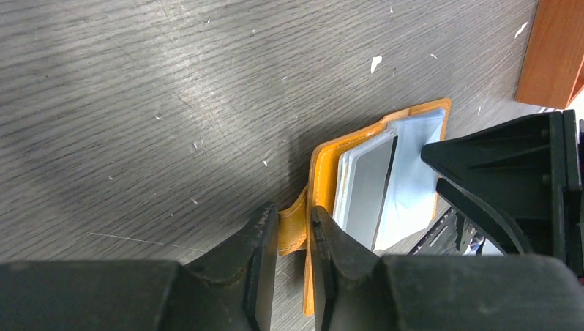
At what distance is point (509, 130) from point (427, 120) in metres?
0.047

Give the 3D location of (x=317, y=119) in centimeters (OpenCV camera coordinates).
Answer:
(1.3, -2.2, 15.2)

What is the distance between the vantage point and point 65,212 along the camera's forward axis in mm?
93

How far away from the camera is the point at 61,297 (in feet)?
0.105

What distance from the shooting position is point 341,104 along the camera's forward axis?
0.160 m

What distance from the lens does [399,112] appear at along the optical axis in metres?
0.193

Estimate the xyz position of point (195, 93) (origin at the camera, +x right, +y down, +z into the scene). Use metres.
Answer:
(-0.033, -0.024, 0.108)

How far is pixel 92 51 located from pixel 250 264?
0.070 metres

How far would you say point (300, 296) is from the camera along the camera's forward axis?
193 mm

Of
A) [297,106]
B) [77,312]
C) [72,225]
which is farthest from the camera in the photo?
[297,106]

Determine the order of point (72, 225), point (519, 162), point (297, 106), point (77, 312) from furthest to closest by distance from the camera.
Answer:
1. point (519, 162)
2. point (297, 106)
3. point (72, 225)
4. point (77, 312)

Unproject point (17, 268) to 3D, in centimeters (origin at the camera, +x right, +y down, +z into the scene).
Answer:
(-3.0, 1.1, 3.4)

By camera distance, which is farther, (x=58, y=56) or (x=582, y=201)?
(x=582, y=201)

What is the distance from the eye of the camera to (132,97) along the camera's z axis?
9.5 cm

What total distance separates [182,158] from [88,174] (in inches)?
1.14

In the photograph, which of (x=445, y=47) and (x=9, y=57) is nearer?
(x=9, y=57)

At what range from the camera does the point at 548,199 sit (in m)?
0.157

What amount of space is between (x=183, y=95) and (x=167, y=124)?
11 millimetres

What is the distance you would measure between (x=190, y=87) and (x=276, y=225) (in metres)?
0.064

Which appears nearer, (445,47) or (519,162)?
(519,162)

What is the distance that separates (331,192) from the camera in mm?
155

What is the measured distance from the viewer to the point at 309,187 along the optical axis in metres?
0.148

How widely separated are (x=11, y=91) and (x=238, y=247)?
0.224ft
